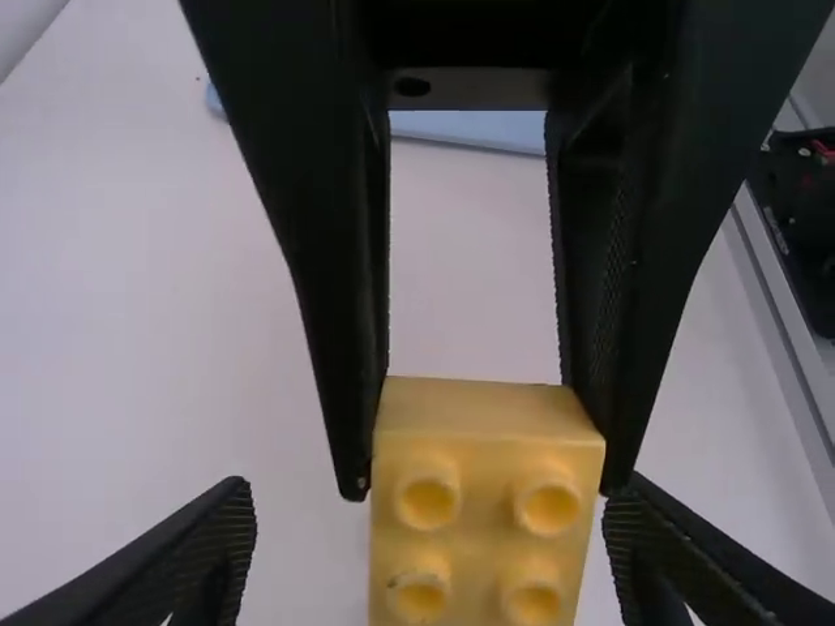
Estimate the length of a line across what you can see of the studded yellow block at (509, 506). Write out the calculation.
Physical span ≈ 3.1 cm
Edges: (372, 500), (593, 511)
Span in the image = √((593 - 372)² + (511 - 500)²) = 221 px
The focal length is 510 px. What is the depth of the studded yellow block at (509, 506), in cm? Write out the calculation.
Depth = focal length × physical span / span in the image = 510 × 3.1 / 221 = 7.2 cm
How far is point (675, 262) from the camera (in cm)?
6.3
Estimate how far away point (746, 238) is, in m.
0.46
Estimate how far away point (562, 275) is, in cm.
9.7
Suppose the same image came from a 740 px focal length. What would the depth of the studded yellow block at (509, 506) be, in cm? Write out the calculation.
Depth = focal length × physical span / span in the image = 740 × 3.1 / 221 = 10.4 cm
